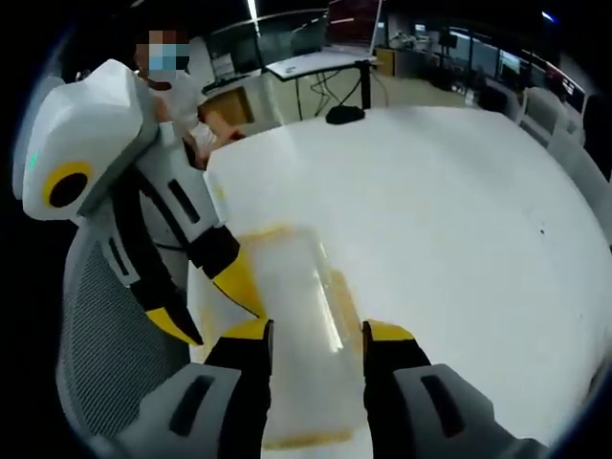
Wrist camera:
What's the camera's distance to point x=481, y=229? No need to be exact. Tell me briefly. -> Roughly 9 in.
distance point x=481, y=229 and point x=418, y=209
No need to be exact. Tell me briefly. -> ~4 in
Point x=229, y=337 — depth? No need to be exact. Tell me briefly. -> About 3 in from the camera.
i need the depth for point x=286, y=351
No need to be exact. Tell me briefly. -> Roughly 7 in.
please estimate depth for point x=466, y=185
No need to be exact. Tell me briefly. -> It's roughly 11 in from the lens.
